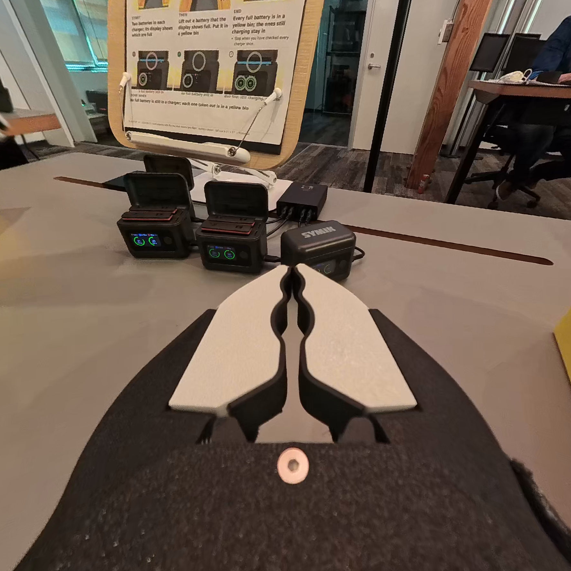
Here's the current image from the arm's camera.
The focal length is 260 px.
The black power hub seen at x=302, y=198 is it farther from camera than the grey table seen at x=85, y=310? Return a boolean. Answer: True
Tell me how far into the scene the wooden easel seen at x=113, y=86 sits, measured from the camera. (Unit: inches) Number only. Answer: 16.6
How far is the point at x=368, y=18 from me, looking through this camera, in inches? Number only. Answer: 108.8
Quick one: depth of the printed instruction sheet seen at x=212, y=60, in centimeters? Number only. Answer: 34.7
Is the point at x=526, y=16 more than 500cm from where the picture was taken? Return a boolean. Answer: False
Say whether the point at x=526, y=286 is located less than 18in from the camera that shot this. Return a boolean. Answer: True
